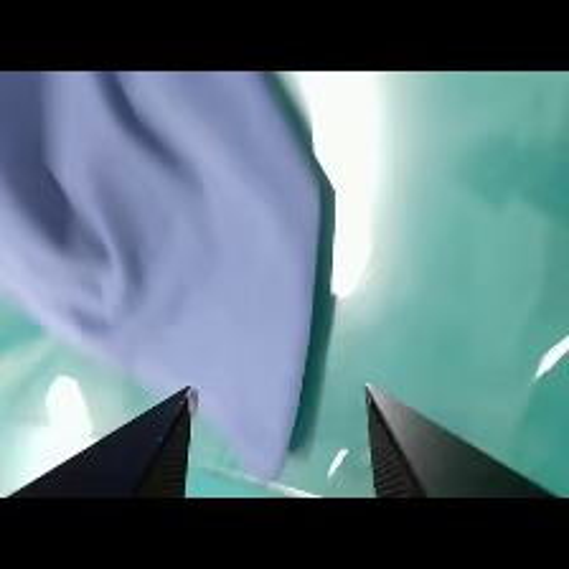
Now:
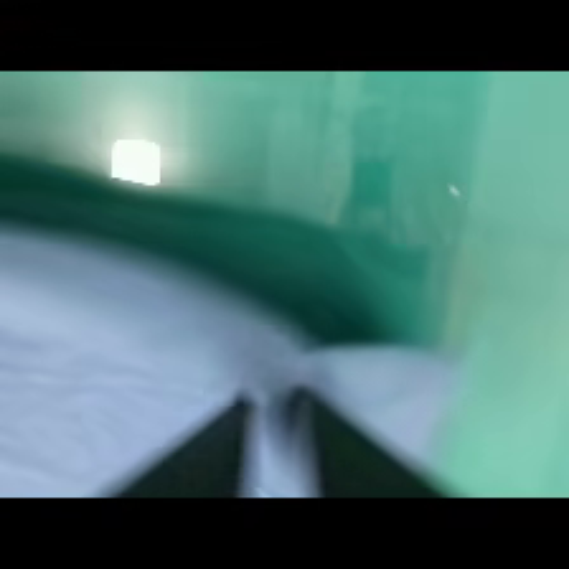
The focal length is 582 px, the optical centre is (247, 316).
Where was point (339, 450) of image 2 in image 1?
on the gripper
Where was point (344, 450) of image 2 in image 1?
on the gripper
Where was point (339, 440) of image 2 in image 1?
on the gripper
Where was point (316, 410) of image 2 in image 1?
on the gripper
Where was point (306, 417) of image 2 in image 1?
on the gripper
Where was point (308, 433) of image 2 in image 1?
on the gripper
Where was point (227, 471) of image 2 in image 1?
on the gripper
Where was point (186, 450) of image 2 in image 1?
on the gripper
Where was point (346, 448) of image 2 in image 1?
on the gripper
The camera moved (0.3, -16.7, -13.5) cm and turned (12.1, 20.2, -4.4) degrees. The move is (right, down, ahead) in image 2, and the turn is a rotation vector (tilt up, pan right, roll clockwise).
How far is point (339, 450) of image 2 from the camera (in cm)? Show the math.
Match in image 1: it moves with the camera, so can't triangulate
Depth ≈ 12.1 cm
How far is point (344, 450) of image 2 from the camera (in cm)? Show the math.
Match in image 1: it moves with the camera, so can't triangulate
Depth ≈ 12.1 cm
